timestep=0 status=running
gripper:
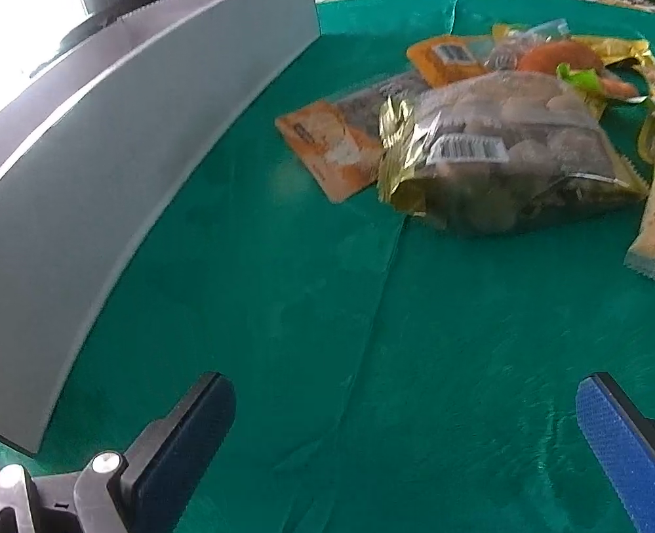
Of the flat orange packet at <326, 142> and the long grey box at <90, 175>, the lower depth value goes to the long grey box.
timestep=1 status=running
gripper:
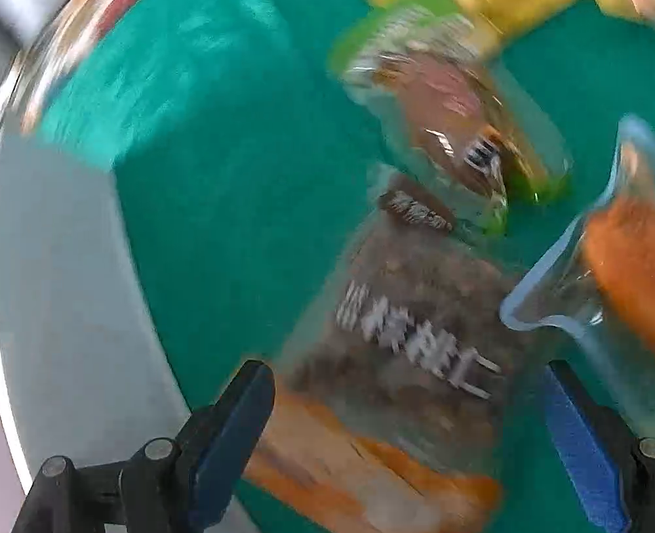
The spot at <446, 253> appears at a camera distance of 14.0 cm.
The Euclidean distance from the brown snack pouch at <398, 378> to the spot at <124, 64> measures 35.4 cm.
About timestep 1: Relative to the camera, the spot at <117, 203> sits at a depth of 26.0 cm.
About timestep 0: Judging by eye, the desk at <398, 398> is 13.7 cm from the camera.
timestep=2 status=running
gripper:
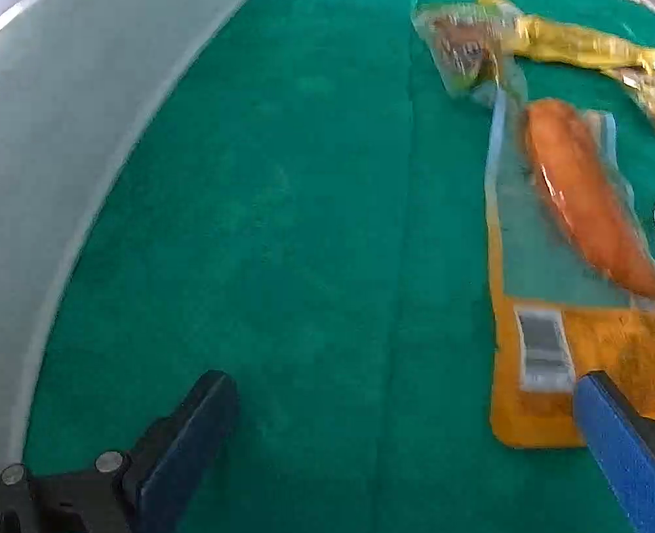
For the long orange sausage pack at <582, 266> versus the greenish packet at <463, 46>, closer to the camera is the long orange sausage pack.
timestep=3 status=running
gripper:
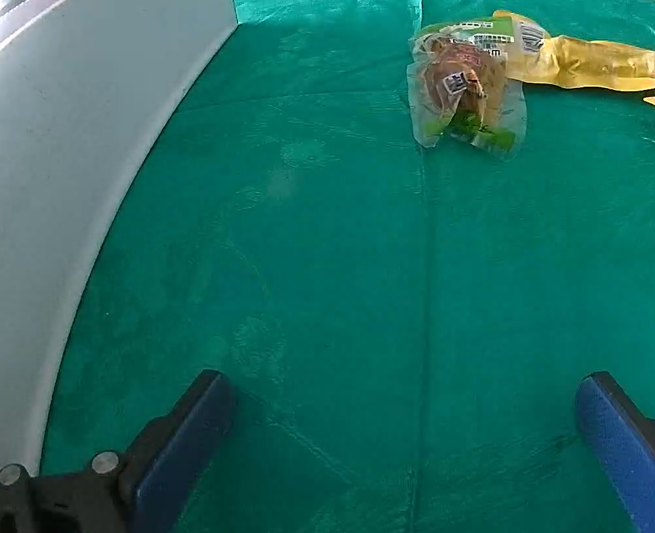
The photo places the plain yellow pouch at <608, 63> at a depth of 17.6 cm.
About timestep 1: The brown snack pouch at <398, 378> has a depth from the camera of 14.2 cm.
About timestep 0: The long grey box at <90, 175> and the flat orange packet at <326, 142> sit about 14.6 cm from each other.
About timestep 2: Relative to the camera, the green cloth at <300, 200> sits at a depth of 16.2 cm.
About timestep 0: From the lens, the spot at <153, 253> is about 22.7 cm away.
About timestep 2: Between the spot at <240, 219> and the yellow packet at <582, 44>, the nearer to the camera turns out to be the spot at <240, 219>.
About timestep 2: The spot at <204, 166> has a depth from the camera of 17.7 cm.
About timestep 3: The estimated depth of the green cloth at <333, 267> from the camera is 13.9 cm.
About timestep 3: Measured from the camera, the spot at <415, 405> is 10.8 cm away.
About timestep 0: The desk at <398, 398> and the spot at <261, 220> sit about 12.6 cm from each other.
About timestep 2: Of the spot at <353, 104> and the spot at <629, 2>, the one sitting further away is the spot at <629, 2>.
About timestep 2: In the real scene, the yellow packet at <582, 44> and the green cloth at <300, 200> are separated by 23.9 cm, point to point.
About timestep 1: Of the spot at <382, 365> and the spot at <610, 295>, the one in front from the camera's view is the spot at <610, 295>.
